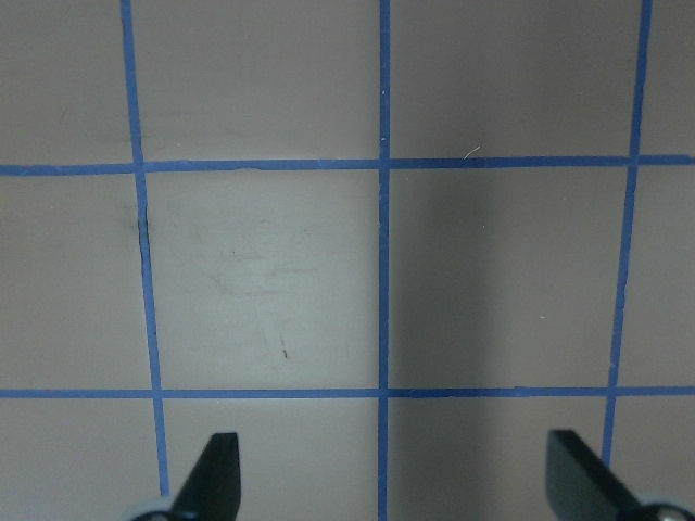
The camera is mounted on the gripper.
How far into the scene is the spot at (254, 278), counting from the camera? (in meters) Roughly is fine. Answer: 0.51 metres
Guess how far the spot at (536, 119) is from the lens. (in meters) Roughly is fine. Answer: 0.48 metres
Would the spot at (17, 126) be more than 0.23 metres from the camera in this shot? Write 1 for yes and 0 for no. Answer: 1
More than 0.2 metres between the camera and the spot at (280, 442)? Write 1 for yes and 0 for no. Answer: 1
What's the depth to the spot at (534, 484)? (in meters) Roughly is fine. Answer: 0.55 metres
Find the depth of the spot at (471, 442). (in meters) Roughly is fine. Answer: 0.54 metres
